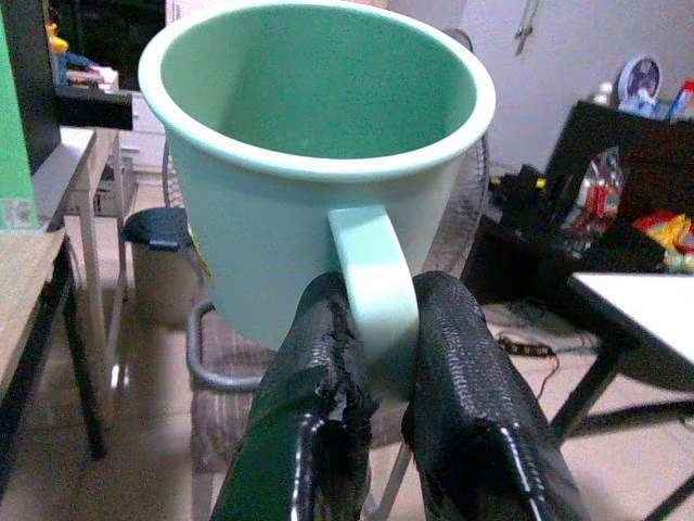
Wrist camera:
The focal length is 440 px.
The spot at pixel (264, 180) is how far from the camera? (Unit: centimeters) 8.3 cm
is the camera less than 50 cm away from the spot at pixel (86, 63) no
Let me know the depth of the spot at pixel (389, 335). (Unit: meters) 0.073 m
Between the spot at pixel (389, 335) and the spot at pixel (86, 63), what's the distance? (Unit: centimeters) 111.3 cm
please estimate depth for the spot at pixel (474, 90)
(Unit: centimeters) 10.7 cm
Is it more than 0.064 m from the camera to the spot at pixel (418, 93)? yes
